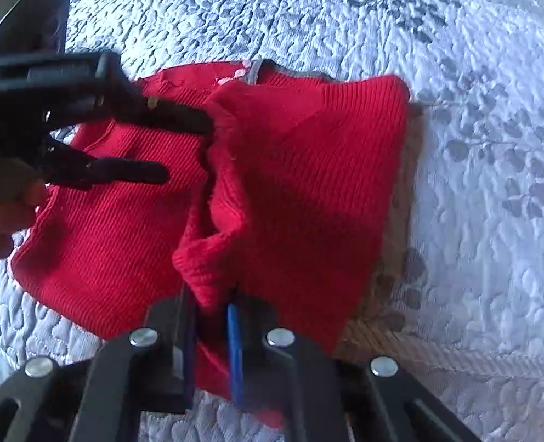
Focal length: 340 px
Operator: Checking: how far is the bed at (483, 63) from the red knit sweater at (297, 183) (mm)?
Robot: About 316 mm
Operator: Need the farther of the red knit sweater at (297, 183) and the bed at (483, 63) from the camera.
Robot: The bed
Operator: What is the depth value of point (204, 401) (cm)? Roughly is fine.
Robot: About 22 cm
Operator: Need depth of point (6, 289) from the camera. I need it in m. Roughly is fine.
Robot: About 0.25 m
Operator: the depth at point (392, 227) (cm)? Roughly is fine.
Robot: About 26 cm
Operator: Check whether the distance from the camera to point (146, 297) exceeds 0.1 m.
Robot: Yep
